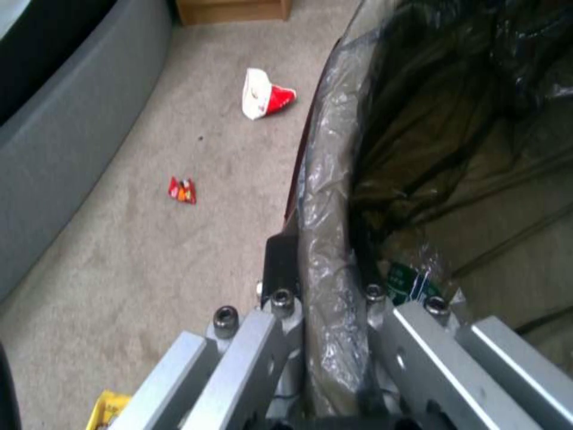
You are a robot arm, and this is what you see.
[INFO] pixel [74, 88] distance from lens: 66 cm.
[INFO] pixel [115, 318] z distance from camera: 57 cm.
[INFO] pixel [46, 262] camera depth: 65 cm.
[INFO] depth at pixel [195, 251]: 65 cm.
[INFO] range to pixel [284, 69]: 93 cm.
